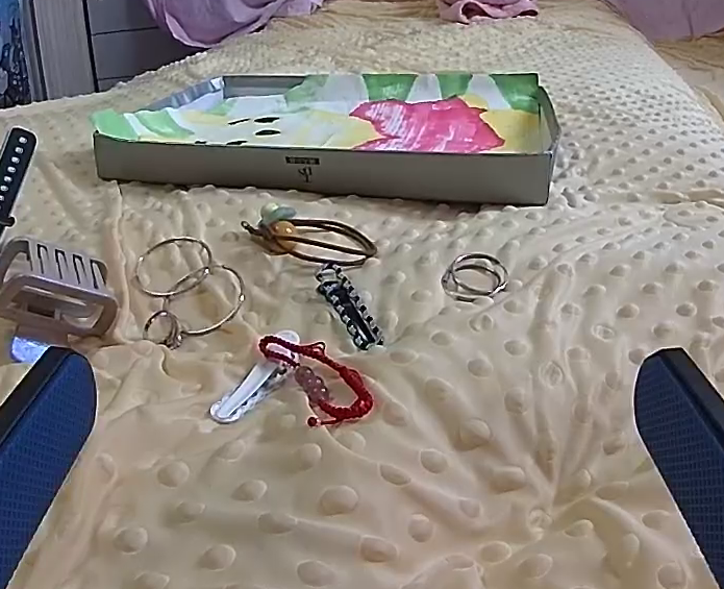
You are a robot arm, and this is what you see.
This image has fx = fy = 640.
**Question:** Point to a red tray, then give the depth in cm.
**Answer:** not in this picture

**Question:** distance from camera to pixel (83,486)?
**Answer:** 20.4 centimetres

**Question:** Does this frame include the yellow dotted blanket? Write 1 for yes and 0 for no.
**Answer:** 1

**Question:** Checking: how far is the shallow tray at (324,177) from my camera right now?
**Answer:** 42.4 centimetres

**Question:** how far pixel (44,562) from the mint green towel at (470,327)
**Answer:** mint green towel not visible

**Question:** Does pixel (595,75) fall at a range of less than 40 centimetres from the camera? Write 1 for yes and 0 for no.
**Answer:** 0

